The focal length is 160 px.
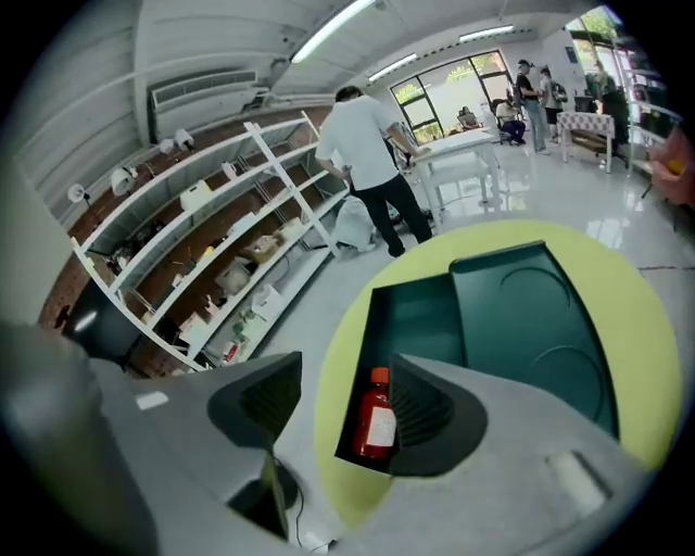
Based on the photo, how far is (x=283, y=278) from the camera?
211.1 centimetres

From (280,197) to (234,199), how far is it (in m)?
0.72

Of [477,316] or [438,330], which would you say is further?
[438,330]

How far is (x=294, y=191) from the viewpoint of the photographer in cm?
168.2

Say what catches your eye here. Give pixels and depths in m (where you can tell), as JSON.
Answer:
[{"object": "small red plastic bottle", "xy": [375, 422], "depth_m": 0.141}, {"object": "dark green rectangular box", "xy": [424, 316], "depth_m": 0.236}, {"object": "round yellow-green counter", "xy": [652, 327]}]

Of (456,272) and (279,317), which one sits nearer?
(456,272)

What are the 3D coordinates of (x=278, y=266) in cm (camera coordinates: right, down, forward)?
(-90.1, -10.6, 216.9)

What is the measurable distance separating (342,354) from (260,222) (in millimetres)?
2179

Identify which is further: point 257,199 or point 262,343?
point 257,199

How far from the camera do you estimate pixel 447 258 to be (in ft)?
0.96

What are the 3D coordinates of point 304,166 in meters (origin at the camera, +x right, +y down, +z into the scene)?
(-0.647, -1.759, 2.378)

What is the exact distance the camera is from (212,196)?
1110mm

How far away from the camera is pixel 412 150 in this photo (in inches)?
36.85

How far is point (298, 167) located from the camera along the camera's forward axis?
2342 mm

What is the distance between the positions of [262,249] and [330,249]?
2.871 ft

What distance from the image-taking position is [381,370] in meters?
0.18

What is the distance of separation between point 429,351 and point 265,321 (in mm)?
1632

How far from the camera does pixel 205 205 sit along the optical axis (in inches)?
45.63
